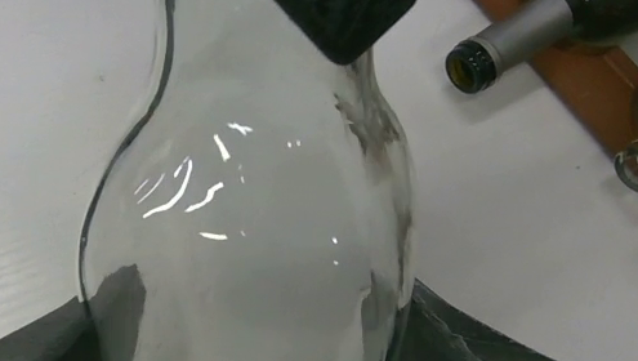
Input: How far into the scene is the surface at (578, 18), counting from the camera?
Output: 32.7 centimeters.
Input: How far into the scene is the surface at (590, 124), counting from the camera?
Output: 35.0 centimeters.
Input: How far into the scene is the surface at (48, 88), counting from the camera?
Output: 28.3 centimeters.
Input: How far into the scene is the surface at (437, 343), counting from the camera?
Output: 9.3 centimeters.
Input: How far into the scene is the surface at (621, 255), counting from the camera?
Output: 32.7 centimeters.
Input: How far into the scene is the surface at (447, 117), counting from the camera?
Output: 33.5 centimeters.
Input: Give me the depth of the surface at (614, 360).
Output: About 30.1 centimeters from the camera.
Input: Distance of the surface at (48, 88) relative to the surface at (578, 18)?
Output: ~29.1 centimeters
